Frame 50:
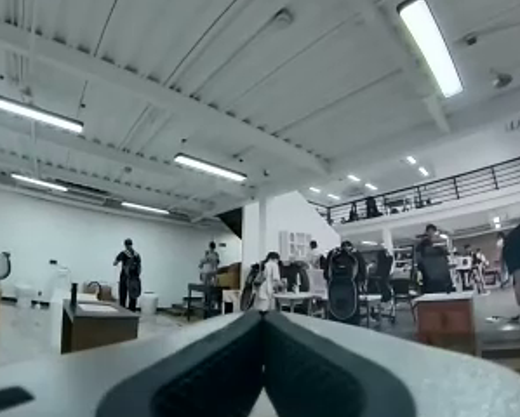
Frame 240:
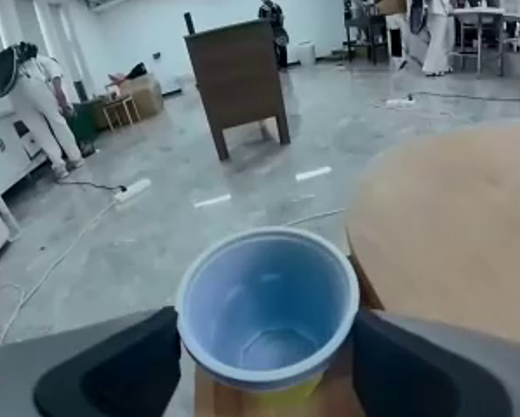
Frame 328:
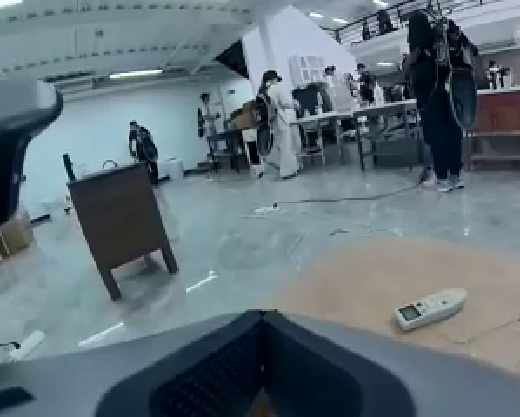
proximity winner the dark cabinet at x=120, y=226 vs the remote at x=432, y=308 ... the remote
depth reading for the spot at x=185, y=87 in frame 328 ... 5.7 m
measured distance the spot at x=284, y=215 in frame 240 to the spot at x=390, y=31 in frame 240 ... 3.9 m
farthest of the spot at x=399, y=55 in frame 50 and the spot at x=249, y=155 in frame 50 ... the spot at x=249, y=155 in frame 50
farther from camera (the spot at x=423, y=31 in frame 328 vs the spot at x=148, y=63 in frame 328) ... the spot at x=148, y=63 in frame 328
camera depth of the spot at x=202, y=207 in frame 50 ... 5.8 m
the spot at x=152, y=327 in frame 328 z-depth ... 1.2 m
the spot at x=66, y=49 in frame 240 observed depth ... 3.6 m
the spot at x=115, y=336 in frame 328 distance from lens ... 1.2 m
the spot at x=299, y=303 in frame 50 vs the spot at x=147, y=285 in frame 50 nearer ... the spot at x=299, y=303 in frame 50
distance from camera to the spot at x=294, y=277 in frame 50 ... 4.5 m
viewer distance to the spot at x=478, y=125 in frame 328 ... 1.9 m
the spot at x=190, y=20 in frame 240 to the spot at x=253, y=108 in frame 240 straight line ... 0.8 m
